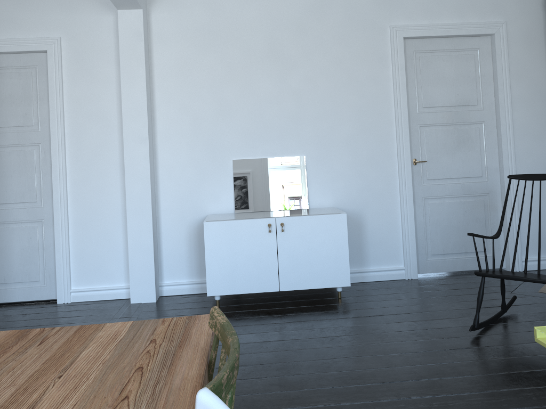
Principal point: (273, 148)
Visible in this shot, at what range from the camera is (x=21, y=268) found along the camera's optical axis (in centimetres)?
438

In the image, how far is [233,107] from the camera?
4.49 m

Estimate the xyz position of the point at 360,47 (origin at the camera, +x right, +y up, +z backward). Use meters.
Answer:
(0.86, 0.99, -4.59)

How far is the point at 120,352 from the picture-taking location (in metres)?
1.26

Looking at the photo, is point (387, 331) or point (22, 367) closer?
point (22, 367)

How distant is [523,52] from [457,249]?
2.07 metres

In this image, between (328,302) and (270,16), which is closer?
(328,302)

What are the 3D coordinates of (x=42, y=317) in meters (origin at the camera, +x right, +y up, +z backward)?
(-1.93, -1.42, -3.94)

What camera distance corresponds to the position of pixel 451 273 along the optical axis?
4.63 m

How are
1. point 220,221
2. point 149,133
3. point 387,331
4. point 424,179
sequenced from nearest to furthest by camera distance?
1. point 387,331
2. point 220,221
3. point 149,133
4. point 424,179

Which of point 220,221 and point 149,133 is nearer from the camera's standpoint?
point 220,221

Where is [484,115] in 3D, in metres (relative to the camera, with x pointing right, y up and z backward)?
(2.11, 0.33, -4.70)

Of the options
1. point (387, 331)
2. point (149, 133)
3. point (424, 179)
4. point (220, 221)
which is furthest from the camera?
point (424, 179)

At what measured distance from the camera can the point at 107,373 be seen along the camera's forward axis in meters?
1.13

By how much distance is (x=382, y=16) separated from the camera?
4607mm

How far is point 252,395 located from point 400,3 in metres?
3.75

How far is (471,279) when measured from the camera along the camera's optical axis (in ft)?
14.4

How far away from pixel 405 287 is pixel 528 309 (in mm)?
1025

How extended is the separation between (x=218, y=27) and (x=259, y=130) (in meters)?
1.06

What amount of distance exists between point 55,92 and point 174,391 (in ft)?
13.0

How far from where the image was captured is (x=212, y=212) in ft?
14.6

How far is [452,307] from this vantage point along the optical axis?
3.64 meters

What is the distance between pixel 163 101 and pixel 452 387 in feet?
10.8
